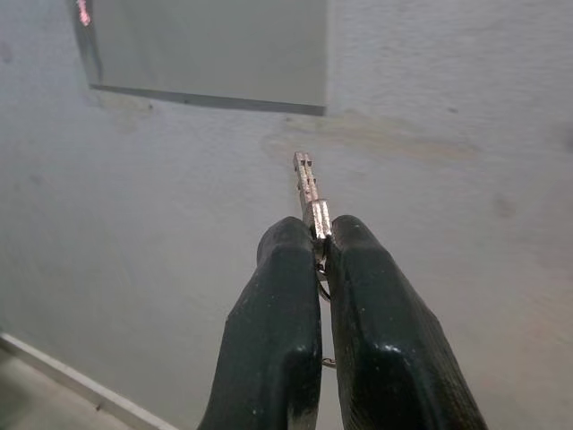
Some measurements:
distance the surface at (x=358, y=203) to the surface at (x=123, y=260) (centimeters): 41
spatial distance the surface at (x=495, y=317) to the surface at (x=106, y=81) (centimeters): 46
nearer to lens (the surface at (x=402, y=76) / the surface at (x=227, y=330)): surface at (x=227, y=330)
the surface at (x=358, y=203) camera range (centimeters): 33
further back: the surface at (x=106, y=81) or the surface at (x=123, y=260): surface at (x=123, y=260)
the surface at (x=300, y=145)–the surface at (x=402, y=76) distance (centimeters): 10
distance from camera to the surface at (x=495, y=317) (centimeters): 33
